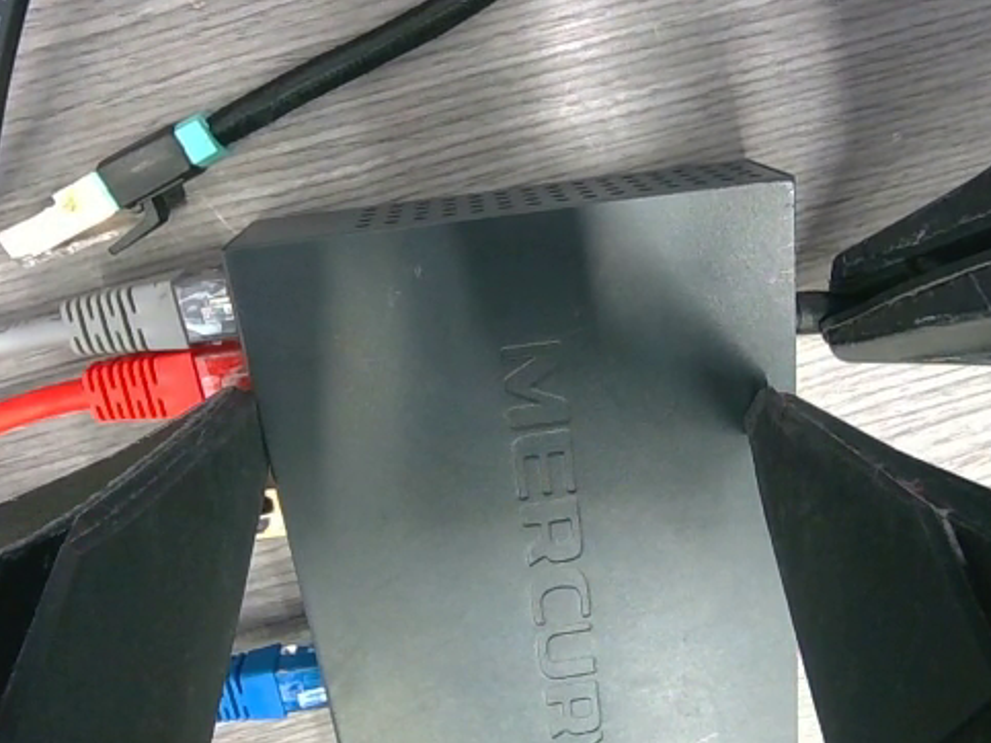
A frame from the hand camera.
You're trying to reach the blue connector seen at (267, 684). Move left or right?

left

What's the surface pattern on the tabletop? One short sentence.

It has a streaky grey wood-grain pattern.

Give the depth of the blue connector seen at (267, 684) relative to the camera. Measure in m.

0.169

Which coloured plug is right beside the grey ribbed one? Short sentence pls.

The red plug is right next to the grey one.

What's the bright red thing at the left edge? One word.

Cable

